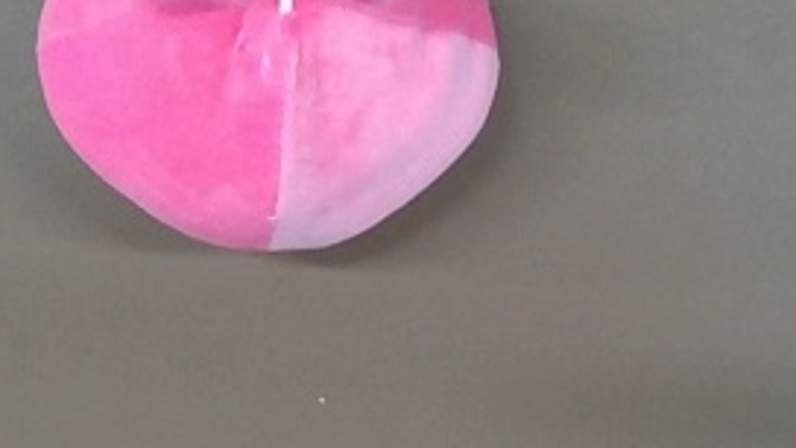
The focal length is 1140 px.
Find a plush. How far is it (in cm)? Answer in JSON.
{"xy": [270, 54], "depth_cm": 39.2}
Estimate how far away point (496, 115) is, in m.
0.537
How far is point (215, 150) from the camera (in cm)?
41.7
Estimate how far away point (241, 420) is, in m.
0.573
